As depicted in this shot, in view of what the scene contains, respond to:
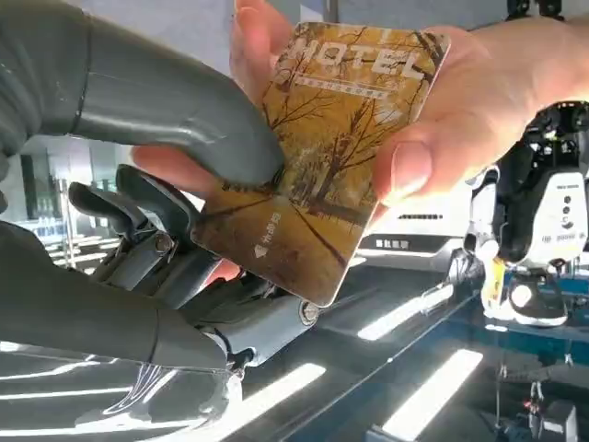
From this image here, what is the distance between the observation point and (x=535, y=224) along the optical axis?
1612mm

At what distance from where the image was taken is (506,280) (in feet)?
5.80

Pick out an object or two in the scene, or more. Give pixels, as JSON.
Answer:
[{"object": "card", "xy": [322, 156]}]

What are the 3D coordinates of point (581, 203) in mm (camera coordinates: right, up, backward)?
(1142, 72, -1613)

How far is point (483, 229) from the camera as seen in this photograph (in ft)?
5.36

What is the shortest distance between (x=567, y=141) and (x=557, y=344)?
2709mm

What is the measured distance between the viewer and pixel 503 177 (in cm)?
165.0

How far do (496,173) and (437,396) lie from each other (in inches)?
72.34

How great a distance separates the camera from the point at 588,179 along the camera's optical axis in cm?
171.3

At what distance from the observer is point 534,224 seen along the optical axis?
63.47 inches

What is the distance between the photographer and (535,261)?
5.450ft

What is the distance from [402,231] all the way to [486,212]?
593.7 cm

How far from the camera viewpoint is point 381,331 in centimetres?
424.0

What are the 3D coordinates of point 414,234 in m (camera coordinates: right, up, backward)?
(2.173, -0.242, -7.302)

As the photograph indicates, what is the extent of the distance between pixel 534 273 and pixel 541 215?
0.943ft
